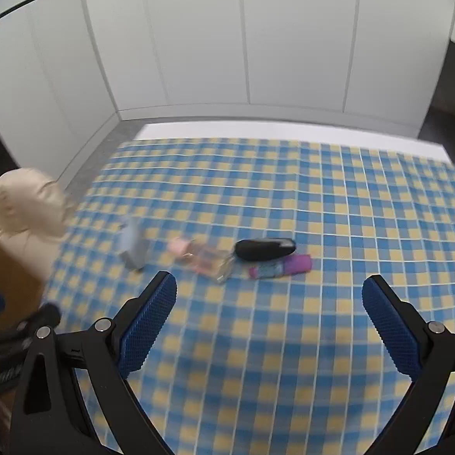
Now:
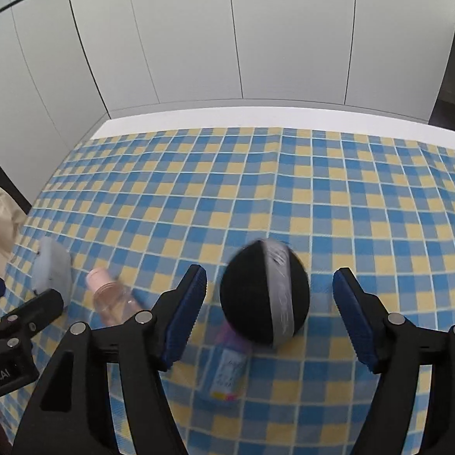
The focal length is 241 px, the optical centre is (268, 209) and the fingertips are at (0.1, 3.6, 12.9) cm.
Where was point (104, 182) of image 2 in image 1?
[163, 175]
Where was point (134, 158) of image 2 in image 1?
[187, 158]
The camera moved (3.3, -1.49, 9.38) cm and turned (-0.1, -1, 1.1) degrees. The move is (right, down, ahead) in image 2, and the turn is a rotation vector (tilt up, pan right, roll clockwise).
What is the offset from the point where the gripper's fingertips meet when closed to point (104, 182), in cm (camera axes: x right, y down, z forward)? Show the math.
Match in image 1: (163, 175)
Lens distortion: too large to triangulate
Estimated depth ≈ 20.1 cm
Right of the camera ≈ -16.6 cm
Down from the camera ≈ -2.7 cm
Offset = (right, down, depth) - fingertips = (-16.6, -2.7, 20.1) - (0.1, 3.6, 12.9) = (-16.7, -6.3, 7.2) cm
Is that point where the fingertips would close? no
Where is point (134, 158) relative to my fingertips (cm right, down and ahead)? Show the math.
Match in image 1: (187, 158)
Lens distortion: too large to triangulate
Estimated depth ≈ 21.9 cm
Right of the camera ≈ -13.9 cm
Down from the camera ≈ -5.3 cm
Offset = (right, down, depth) - fingertips = (-13.9, -5.3, 21.9) - (0.1, 3.6, 12.9) = (-14.0, -8.9, 9.0) cm
Is that point where the fingertips would close? no
